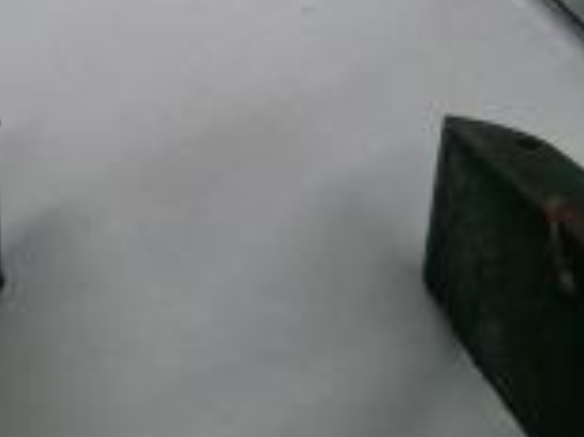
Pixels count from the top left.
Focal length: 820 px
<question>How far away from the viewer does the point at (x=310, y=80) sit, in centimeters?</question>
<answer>12.4 centimetres</answer>
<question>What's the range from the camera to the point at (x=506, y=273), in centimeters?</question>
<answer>8.4 centimetres</answer>
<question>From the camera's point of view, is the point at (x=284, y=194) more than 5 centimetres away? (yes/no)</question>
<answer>yes</answer>
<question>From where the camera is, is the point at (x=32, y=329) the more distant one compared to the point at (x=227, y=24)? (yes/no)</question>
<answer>no</answer>
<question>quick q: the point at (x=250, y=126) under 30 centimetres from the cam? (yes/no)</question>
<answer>yes</answer>
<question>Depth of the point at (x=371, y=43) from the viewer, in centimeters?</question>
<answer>12.8 centimetres</answer>
